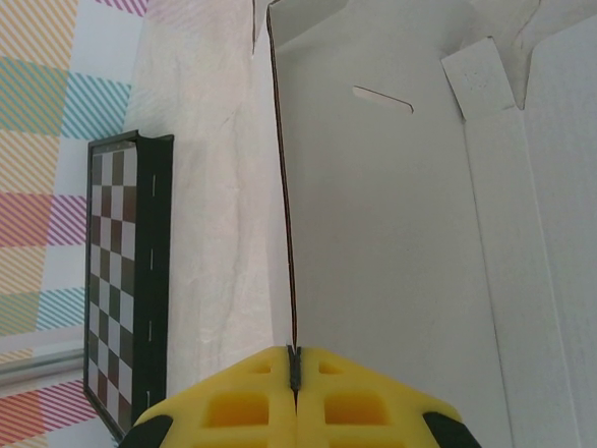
Of the surface at (548,177) and the surface at (210,267), which has the smaller depth?
=> It's the surface at (548,177).
The surface at (112,108) is how far from the camera?
=> I'd say 0.540 m.
Does the surface at (485,153) appear deeper in the image than the surface at (56,130)? (Y/N)
=> N
Determine whether the surface at (184,369) is located at a distance greater than 0.3 m from the camera. (Y/N)
=> Y
